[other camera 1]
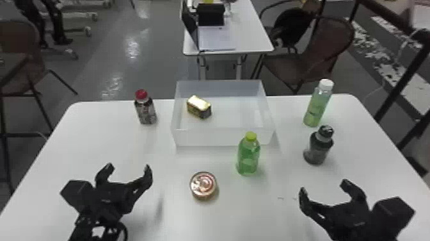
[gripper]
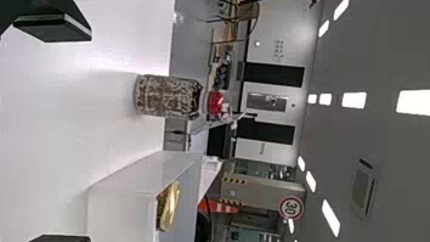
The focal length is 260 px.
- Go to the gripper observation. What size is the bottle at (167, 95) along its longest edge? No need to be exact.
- approx. 10 centimeters
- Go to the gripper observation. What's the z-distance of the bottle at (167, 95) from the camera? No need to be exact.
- approx. 39 centimeters
